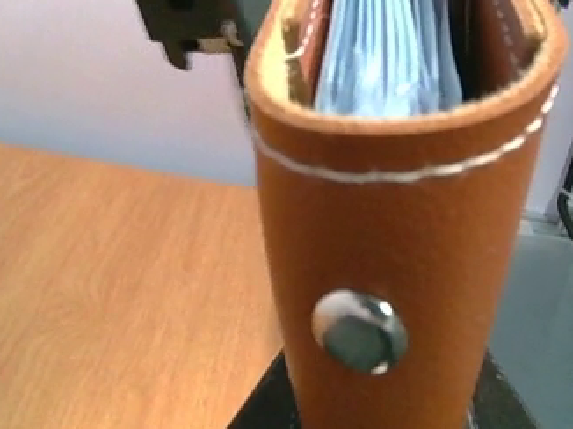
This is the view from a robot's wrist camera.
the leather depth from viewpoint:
4.3 centimetres
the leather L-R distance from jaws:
right by 0.1 centimetres
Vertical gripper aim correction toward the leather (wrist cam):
up
